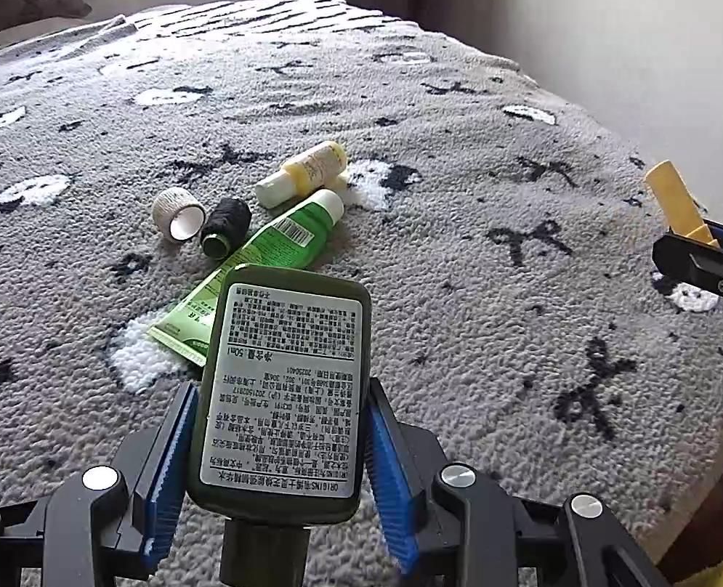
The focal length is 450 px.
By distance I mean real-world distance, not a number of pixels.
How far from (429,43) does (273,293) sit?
0.799 meters

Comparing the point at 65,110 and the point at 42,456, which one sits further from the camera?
the point at 65,110

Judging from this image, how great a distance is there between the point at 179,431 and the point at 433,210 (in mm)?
304

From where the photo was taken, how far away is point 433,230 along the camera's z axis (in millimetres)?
343

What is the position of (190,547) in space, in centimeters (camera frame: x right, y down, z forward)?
(-6.8, 10.9, 15.7)

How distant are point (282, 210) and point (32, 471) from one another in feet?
0.825

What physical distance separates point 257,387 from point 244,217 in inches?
8.49

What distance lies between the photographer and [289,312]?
0.363 ft

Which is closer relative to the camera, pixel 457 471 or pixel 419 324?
pixel 457 471

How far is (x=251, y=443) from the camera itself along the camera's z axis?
0.306ft

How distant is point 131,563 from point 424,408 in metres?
0.183

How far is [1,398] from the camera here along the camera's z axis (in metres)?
0.183

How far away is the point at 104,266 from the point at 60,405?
113 millimetres

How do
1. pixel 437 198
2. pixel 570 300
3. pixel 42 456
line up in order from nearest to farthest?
pixel 42 456
pixel 570 300
pixel 437 198

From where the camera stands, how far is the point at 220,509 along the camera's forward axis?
88 millimetres

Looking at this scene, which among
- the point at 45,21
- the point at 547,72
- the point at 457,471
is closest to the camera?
the point at 457,471

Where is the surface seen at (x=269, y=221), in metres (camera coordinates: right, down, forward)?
(-0.062, -0.049, 0.300)

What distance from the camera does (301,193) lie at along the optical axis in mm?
346

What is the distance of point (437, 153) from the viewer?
0.439m

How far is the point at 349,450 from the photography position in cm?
9.9

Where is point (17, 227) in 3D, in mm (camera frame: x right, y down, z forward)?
(-280, -54, 286)

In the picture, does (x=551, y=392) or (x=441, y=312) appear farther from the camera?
(x=441, y=312)

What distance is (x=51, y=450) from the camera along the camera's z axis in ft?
0.562
